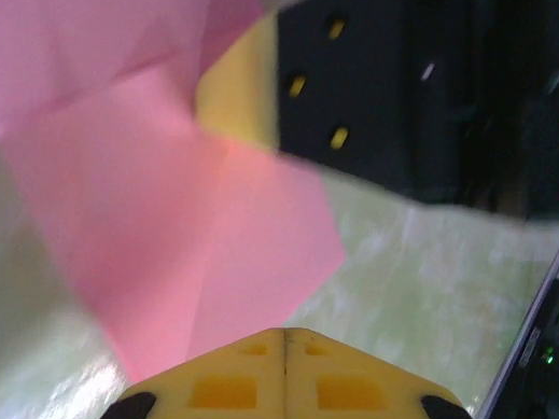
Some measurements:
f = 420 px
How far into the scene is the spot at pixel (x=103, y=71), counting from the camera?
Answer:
~11.6 centimetres.
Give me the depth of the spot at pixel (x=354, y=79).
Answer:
~10.2 centimetres.
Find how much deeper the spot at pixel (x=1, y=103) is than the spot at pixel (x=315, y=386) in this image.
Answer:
~3.1 centimetres.
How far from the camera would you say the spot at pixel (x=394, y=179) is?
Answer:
~10.2 centimetres.
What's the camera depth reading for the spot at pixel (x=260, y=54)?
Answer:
~10.6 centimetres.
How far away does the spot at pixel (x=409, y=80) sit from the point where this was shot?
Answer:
~10.2 centimetres.
